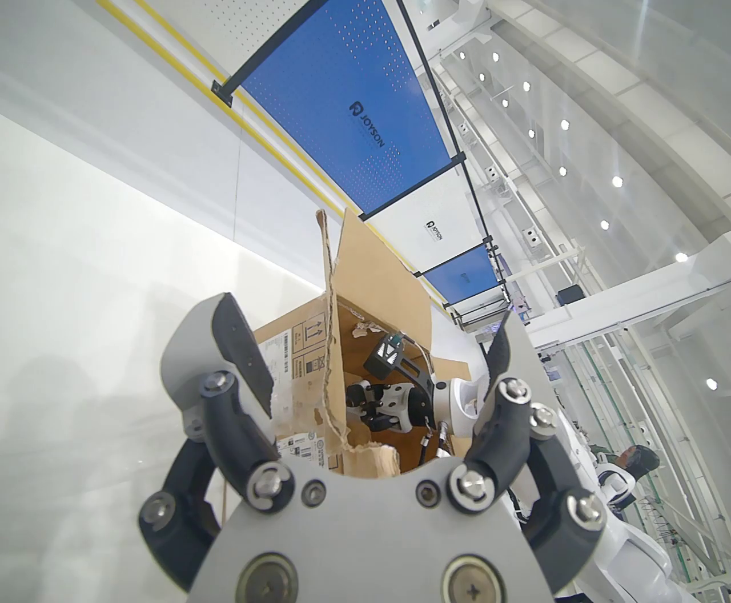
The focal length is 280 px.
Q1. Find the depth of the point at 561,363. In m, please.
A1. The depth is 6.342 meters.

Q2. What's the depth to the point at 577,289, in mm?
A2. 5446 millimeters or so.

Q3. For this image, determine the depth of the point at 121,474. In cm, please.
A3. That's 21.8 centimeters.

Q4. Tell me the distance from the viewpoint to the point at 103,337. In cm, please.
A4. The point at 103,337 sits about 24.6 centimeters away.

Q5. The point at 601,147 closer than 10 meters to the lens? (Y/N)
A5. Y

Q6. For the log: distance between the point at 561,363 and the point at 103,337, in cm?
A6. Approximately 785.9 centimeters.

